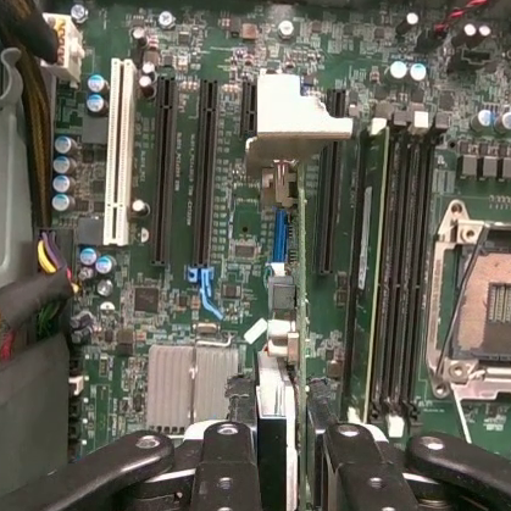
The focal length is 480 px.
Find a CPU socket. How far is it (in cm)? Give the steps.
Position in the image: (498, 337)
Edge pixels: (493, 398), (506, 223)
Size in the image = √((506 − 493)² + (398 − 223)²) = 175 px
Real size ≈ 8.9 cm
Distance from the camera = focal length × real size ÷ size in the image = 480 × 8.9 ÷ 175 = 24.4 cm
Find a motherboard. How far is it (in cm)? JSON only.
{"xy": [438, 264], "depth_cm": 24.4}
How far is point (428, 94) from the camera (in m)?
0.240
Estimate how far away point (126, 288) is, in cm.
23.8
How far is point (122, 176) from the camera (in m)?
0.223
